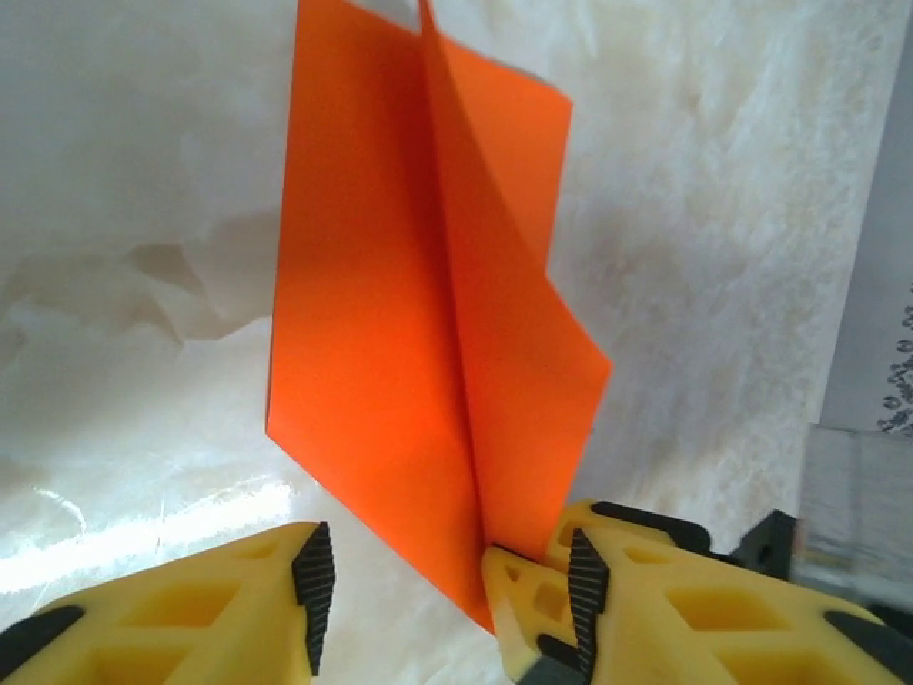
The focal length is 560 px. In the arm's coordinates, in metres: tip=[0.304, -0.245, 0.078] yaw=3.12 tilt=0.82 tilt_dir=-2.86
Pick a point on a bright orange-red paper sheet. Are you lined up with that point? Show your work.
Bright orange-red paper sheet: pixel (435, 384)
Spot straight below the gripper: (270, 446)
Error right in the image ≈ 0.053 m
Error up in the image ≈ 0.005 m
Image right, in the arm's axes = (cos(yaw), sin(yaw)) = (cos(3.12), sin(3.12)) = (-1.000, 0.022)
Image up, in the arm's axes = (-sin(yaw), cos(yaw)) = (-0.022, -1.000)
Move = error right × image right + error up × image up = 0.053 × (-1.000, 0.022) + 0.005 × (-0.022, -1.000) = (-0.053, -0.004) m
Target = tip + move = (0.304, -0.245) + (-0.053, -0.004) = (0.251, -0.249) m
Length of the move = √((-0.053)² + (-0.004)²) = 0.053 m
Lined up (within 0.02 m)? 0.053 ≥ 0.02, so no
